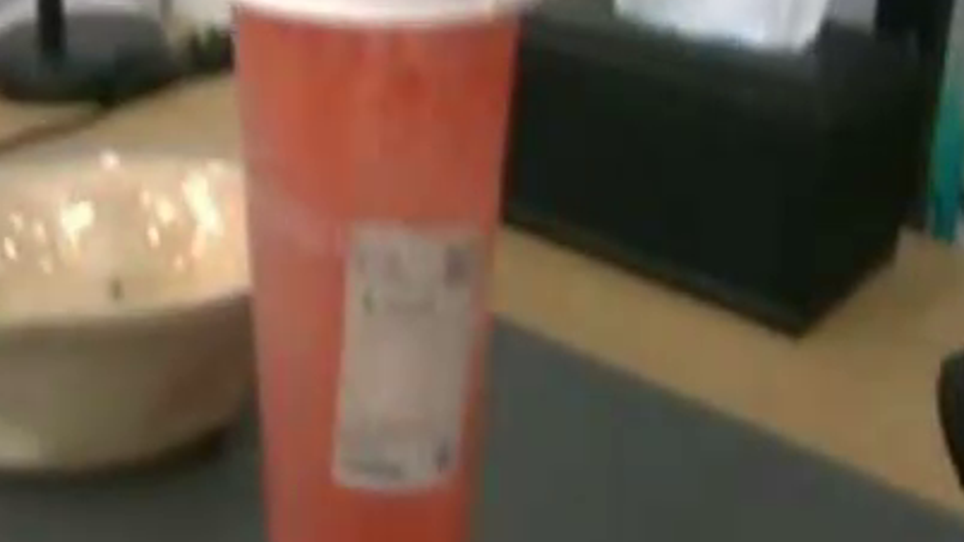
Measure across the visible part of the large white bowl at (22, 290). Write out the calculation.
Actual size ≈ 12.8 cm
Opposite edges: (15, 161), (32, 468)
Size in the image = √((32 − 15)² + (468 − 161)²) = 307 px
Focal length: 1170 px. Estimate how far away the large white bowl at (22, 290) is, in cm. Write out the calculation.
Distance from the camera = focal length × actual size ÷ size in the image = 1170 × 12.8 ÷ 307 = 48.8 cm
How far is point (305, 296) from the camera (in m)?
0.315
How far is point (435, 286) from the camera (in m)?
0.312
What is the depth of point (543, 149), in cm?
64.9
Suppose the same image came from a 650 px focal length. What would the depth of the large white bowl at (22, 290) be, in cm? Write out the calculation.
Distance from the camera = focal length × actual size ÷ size in the image = 650 × 12.8 ÷ 307 = 27.1 cm
